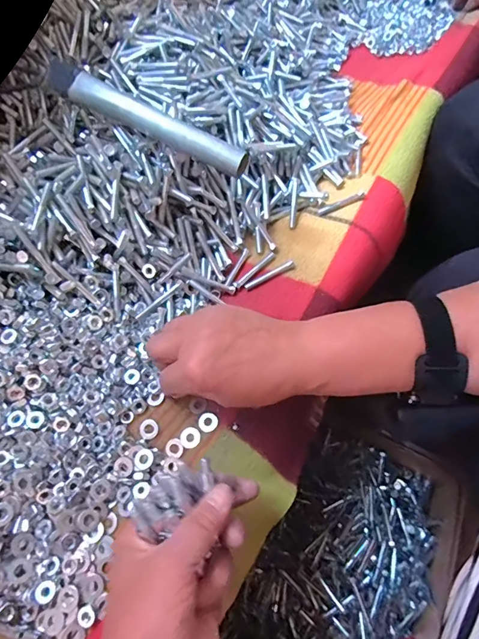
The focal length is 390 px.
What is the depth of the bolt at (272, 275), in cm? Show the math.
Endpoints: (245, 289), (294, 263)
Physical size ≈ 5.8 cm
Size in the image = √((294 − 245)² + (289 − 263)²) = 55 px
Distance from the camera = focal length × physical size / size in the image = 390 × 5.8 / 55 = 41.1 cm
